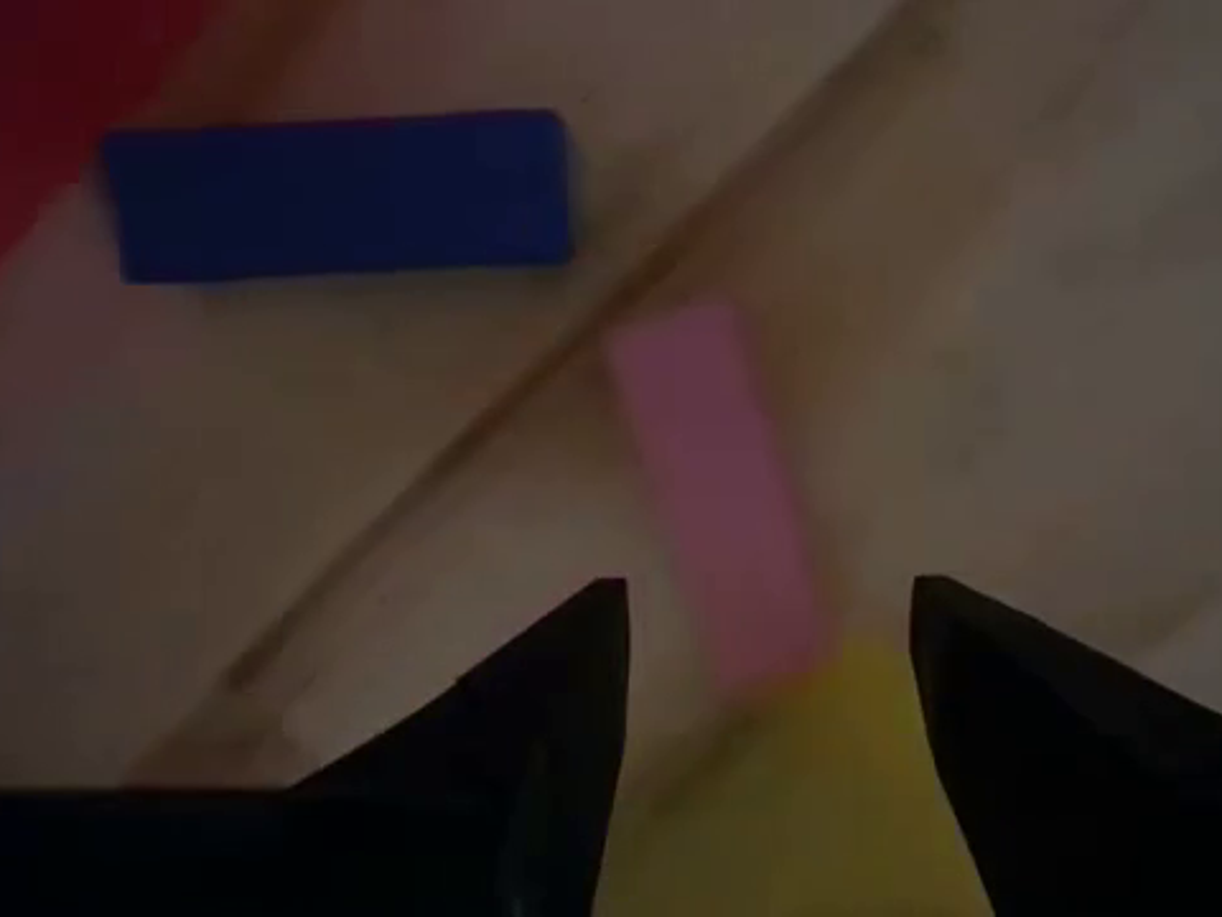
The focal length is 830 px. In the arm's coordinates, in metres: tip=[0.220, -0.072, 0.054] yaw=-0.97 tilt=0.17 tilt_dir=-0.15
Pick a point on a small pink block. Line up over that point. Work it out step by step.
Small pink block: at (721, 487)
Spot straight below the gripper: (716, 501)
Offset right in the image ≈ 0.002 m
Offset up in the image ≈ 0.002 m
Image right, in the arm's axes = (cos(yaw), sin(yaw)) = (cos(-0.97), sin(-0.97)) = (0.565, -0.825)
Image up, in the arm's axes = (-sin(yaw), cos(yaw)) = (0.825, 0.565)
Move = offset right * image right + offset up * image up = 0.002 * (0.565, -0.825) + 0.002 * (0.825, 0.565) = (0.003, -0.001) m
Goal = tip + move = (0.220, -0.072) + (0.003, -0.001) = (0.223, -0.073) m
Distance to move = sqrt(0.003^2 + (-0.001)^2) = 0.003 m
Lined up before the move (within 0.02 m)? 0.003 < 0.02, so yes
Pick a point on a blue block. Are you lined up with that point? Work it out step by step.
Blue block: at (403, 192)
Spot straight below the gripper: (716, 501)
Offset right in the image ≈ -0.055 m
Offset up in the image ≈ 0.058 m
Image right, in the arm's axes = (cos(yaw), sin(yaw)) = (cos(-0.97), sin(-0.97)) = (0.565, -0.825)
Image up, in the arm's axes = (-sin(yaw), cos(yaw)) = (0.825, 0.565)
Move = offset right * image right + offset up * image up = -0.055 * (0.565, -0.825) + 0.058 * (0.825, 0.565) = (0.017, 0.078) m
Goal = tip + move = (0.220, -0.072) + (0.017, 0.078) = (0.237, 0.006) m
Distance to move = sqrt(0.017^2 + 0.078^2) = 0.080 m
Lined up (within 0.02 m)? 0.080 >= 0.02, so no
